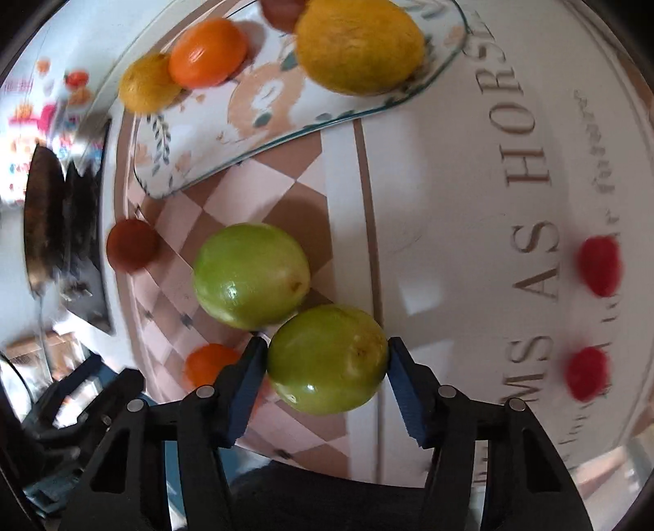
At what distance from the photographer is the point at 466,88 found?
0.301 ft

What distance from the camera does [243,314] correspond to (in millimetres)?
108

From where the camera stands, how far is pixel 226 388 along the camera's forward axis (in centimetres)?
7.9

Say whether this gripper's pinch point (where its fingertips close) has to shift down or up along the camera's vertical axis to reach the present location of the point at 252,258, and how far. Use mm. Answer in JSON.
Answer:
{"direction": "up", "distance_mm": 45}

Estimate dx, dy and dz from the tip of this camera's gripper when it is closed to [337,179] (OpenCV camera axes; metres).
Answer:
(0.006, -0.090, 0.001)

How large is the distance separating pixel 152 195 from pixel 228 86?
0.343 ft

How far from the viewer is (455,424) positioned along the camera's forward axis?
0.058m

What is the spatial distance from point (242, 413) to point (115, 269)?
20.1 cm

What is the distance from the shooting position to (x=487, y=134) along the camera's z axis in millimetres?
94

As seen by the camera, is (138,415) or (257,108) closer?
(138,415)

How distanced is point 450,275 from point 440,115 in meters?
0.085

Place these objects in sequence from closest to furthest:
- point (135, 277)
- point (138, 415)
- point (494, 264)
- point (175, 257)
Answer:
point (138, 415) < point (494, 264) < point (175, 257) < point (135, 277)

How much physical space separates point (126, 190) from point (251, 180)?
0.733 ft

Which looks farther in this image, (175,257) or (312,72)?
(175,257)

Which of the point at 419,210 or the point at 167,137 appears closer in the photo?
the point at 419,210

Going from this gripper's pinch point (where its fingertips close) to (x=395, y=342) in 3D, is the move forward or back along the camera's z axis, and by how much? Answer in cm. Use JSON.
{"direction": "back", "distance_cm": 2.1}

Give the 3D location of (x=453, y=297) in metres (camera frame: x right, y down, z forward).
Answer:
(0.064, 0.010, 0.115)

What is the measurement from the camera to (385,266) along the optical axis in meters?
0.127

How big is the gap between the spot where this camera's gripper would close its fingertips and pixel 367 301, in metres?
0.032

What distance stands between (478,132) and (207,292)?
0.512 ft

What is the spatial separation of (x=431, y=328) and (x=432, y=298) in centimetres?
1.6

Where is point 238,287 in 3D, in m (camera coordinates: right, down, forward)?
(-0.037, 0.005, 0.105)

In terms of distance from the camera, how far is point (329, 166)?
0.131 m

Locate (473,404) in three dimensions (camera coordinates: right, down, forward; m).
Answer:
(0.048, 0.042, 0.064)

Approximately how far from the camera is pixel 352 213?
13.0 cm

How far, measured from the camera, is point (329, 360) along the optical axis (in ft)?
0.303

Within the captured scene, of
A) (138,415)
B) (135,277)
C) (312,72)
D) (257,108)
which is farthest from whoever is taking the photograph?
(135,277)
